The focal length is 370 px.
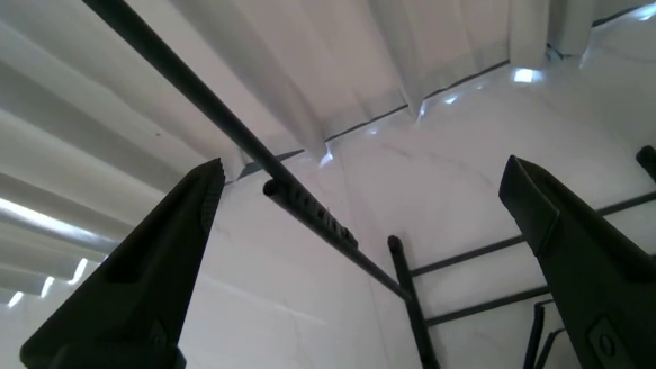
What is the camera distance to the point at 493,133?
113.3 cm

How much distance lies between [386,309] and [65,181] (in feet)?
3.431

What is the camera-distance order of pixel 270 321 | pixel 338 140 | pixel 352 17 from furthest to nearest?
pixel 338 140 → pixel 270 321 → pixel 352 17

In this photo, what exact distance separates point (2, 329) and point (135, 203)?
93.9cm

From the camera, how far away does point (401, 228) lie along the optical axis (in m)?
1.119

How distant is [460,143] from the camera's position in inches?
45.76

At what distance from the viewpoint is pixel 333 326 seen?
106.1 centimetres

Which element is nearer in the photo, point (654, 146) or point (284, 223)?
point (654, 146)

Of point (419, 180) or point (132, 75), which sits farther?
point (419, 180)

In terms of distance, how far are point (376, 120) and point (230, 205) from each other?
25.15 inches

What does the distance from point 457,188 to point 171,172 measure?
0.967 meters

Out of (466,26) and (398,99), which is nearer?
(466,26)

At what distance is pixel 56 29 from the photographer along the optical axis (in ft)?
2.670

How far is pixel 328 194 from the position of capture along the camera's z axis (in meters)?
1.280

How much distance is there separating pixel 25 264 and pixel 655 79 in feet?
7.323

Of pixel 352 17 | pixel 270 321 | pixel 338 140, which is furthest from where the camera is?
pixel 338 140

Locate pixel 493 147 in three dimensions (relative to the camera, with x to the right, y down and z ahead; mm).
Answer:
(510, -113, 1111)

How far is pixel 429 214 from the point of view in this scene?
1104 millimetres

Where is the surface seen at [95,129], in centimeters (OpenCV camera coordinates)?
(-67.4, -15.9, 106.1)

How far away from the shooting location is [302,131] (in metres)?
1.224

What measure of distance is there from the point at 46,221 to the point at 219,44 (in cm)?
91.0

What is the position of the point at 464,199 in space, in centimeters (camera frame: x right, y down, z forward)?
(40.6, 4.5, 108.0)

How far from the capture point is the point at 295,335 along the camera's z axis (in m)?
1.092
